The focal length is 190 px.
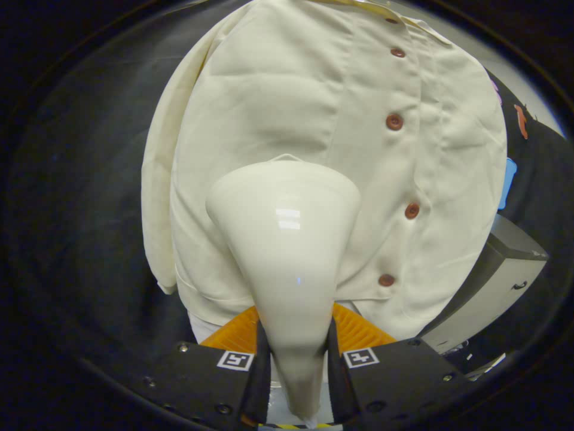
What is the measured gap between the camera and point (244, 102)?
0.114 meters

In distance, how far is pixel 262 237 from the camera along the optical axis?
9.5 cm

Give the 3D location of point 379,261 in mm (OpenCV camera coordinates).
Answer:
(81, 46, 150)

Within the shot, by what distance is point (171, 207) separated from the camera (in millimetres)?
143

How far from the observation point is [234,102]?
11.5 cm

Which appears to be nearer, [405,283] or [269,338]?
[269,338]

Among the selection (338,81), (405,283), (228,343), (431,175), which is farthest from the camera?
(405,283)

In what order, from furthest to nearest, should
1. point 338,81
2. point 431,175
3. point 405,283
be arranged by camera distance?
point 405,283, point 431,175, point 338,81

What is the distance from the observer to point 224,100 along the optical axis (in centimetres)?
11.5

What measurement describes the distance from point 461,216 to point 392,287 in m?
0.111

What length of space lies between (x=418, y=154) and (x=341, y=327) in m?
0.155

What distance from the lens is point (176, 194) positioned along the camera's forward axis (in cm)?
13.8

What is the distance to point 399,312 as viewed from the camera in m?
0.160

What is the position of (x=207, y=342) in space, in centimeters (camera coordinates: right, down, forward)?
(-4.3, 7.4, 7.2)

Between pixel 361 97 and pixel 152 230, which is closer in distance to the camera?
pixel 361 97

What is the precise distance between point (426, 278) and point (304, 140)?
0.189 m

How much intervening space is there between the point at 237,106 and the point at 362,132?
94 mm

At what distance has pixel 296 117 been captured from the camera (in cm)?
11.6

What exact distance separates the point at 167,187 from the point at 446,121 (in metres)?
0.268

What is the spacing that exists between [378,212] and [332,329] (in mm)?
101

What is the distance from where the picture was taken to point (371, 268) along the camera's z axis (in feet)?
0.501

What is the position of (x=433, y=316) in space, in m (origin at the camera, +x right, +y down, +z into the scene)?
(0.185, 0.148, 0.156)
